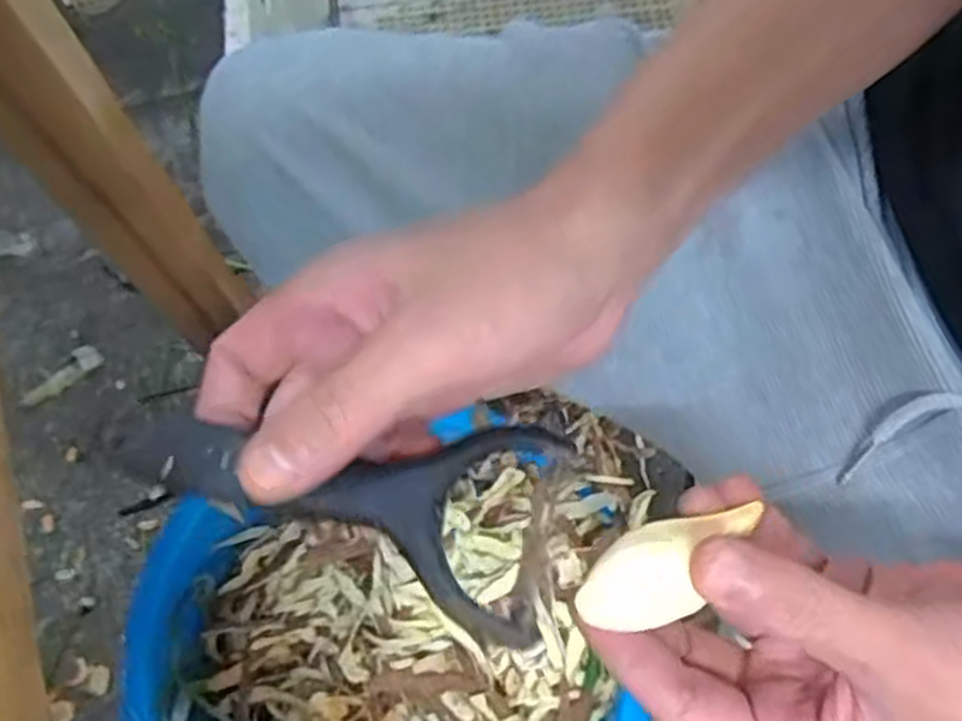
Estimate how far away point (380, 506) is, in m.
0.26
